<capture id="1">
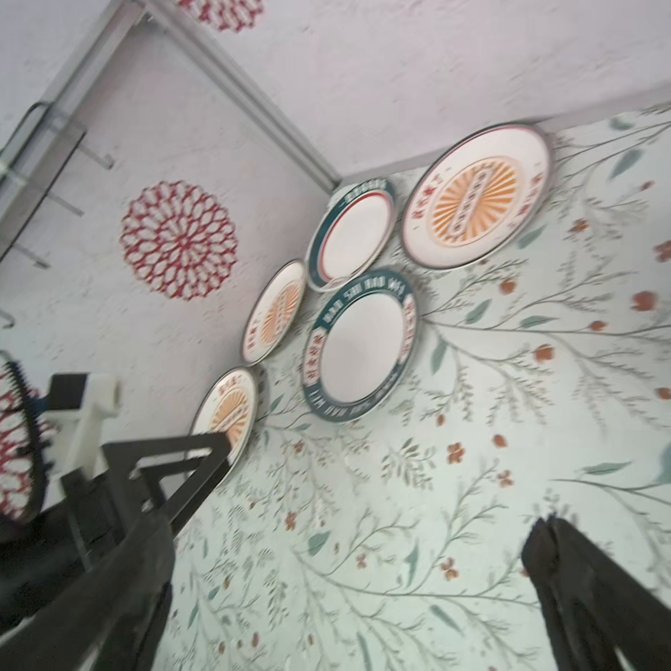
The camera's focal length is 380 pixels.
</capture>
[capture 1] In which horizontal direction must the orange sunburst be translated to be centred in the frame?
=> Left
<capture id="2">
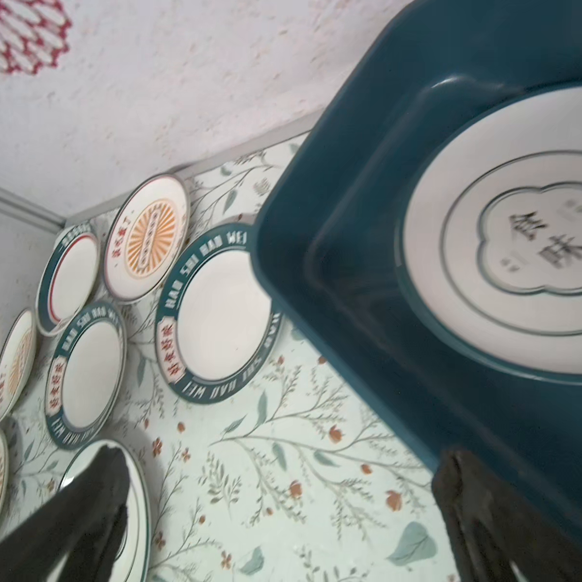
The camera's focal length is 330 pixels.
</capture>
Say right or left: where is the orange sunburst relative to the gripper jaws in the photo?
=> Left
